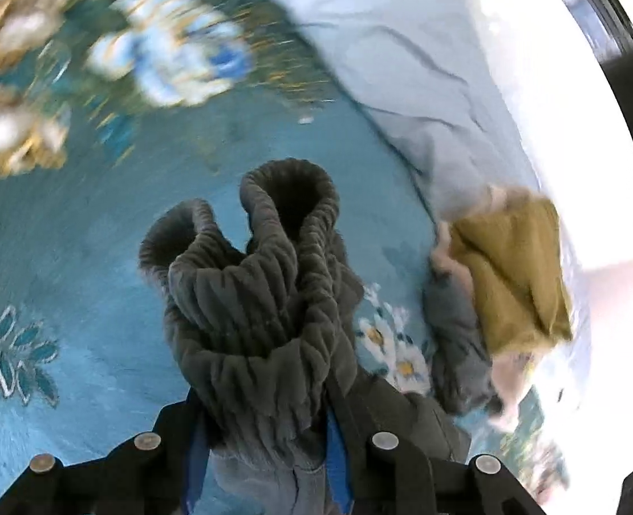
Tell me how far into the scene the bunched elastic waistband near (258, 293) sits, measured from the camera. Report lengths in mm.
89 mm

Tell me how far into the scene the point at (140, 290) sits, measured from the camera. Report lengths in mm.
228 mm

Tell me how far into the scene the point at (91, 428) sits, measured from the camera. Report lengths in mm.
174 mm

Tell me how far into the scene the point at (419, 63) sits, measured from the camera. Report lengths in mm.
493 mm

